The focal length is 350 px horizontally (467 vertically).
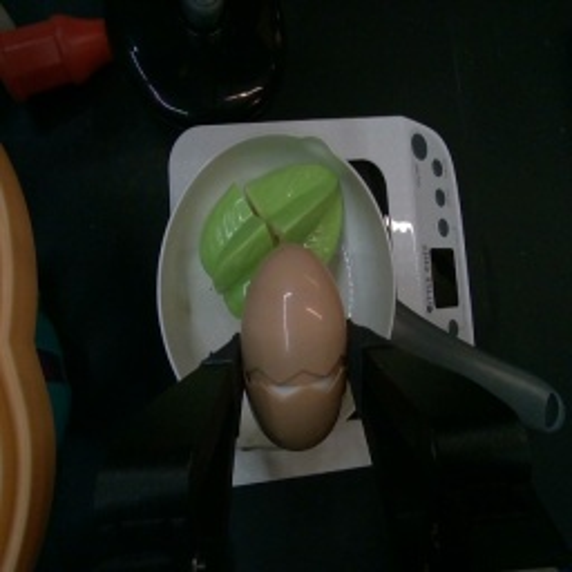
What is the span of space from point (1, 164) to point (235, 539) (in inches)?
7.73

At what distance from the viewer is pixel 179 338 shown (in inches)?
6.85

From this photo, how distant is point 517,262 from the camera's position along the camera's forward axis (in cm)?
26.1

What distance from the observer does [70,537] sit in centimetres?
21.6

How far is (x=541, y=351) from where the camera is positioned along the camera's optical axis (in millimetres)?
259

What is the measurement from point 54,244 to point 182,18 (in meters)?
0.140

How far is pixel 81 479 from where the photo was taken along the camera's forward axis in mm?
219

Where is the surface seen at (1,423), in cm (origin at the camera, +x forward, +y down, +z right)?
(9.8, 2.9, -8.1)

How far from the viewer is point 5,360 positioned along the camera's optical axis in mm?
99

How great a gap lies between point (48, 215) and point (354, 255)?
0.652 feet

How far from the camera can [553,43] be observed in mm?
279

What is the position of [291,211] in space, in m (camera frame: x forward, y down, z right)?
(0.171, -0.028, 0.002)

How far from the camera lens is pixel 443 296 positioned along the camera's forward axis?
0.223m

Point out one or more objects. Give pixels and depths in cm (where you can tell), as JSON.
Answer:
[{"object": "white kitchen scale", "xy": [430, 191], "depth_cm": 22.8}, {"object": "tan egg", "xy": [298, 347]}, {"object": "white pan", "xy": [186, 278], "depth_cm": 18.2}]

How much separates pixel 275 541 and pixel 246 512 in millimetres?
24
